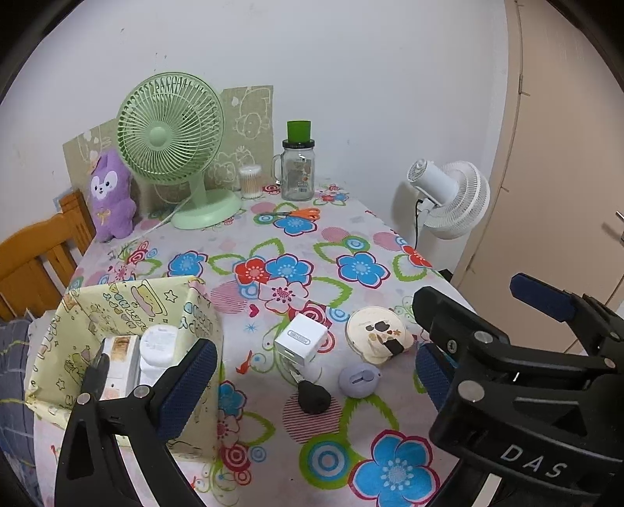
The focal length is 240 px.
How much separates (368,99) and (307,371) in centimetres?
71.1

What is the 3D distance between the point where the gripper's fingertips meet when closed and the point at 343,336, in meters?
0.15

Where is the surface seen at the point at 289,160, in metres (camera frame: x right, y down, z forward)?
(-0.055, -0.248, 0.485)

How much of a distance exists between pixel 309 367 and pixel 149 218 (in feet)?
1.80

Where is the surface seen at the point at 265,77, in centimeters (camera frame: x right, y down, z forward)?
(-12.1, -48.4, 43.7)

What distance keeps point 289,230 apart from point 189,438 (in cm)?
38.1

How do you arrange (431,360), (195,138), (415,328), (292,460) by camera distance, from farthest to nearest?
1. (195,138)
2. (415,328)
3. (292,460)
4. (431,360)

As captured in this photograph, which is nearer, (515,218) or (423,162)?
(423,162)

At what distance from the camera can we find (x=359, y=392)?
21.4 cm

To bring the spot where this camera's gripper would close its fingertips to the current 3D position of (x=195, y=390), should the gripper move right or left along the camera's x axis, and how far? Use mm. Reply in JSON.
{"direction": "left", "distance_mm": 50}

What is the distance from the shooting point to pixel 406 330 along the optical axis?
270 millimetres

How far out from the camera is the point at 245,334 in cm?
27.1

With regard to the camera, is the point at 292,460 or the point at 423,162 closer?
the point at 292,460

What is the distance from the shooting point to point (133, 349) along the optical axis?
20.6 cm

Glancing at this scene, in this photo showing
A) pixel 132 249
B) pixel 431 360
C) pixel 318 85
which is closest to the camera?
pixel 431 360

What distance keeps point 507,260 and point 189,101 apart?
4.456 ft

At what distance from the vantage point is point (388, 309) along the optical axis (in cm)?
30.4

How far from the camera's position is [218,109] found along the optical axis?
301 mm

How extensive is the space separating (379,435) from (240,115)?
0.67 metres

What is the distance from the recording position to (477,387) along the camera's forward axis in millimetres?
46

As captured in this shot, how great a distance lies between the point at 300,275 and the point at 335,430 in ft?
0.73

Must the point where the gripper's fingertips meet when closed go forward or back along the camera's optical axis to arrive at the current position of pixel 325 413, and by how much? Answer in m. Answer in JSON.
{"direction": "forward", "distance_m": 0.074}

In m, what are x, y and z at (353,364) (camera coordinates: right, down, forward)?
(0.042, 0.097, 0.238)

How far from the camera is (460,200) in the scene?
0.62 meters

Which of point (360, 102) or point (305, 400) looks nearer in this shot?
point (305, 400)

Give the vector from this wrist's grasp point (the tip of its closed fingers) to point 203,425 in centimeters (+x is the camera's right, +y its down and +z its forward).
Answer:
(-8.6, 8.5, 1.4)

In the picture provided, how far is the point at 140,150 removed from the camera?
0.29 m
